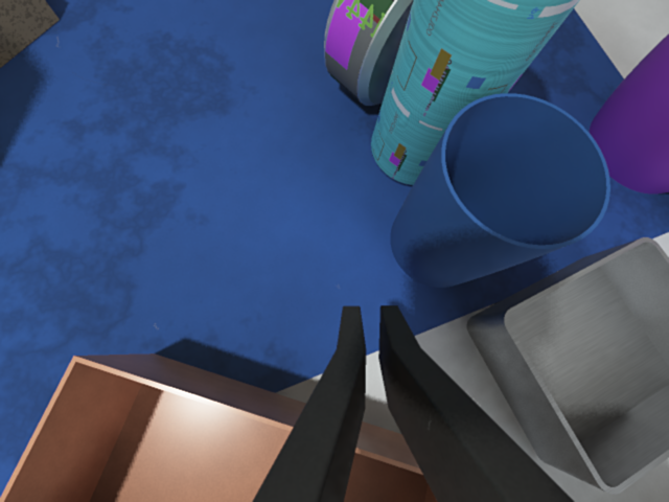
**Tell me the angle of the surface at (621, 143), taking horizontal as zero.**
Approximately 79 degrees.

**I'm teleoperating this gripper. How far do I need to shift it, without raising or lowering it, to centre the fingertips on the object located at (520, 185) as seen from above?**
Approximately 81 millimeters.

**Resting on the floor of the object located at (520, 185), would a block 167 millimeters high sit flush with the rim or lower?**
No.

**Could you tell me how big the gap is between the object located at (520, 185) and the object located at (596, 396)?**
Approximately 18 millimeters.

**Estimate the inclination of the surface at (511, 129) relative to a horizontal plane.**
Approximately 89 degrees.

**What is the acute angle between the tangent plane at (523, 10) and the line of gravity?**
Approximately 0 degrees.

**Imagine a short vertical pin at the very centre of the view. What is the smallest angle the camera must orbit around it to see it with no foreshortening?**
Approximately 73 degrees.

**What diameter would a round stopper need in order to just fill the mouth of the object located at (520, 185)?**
Approximately 59 millimeters.

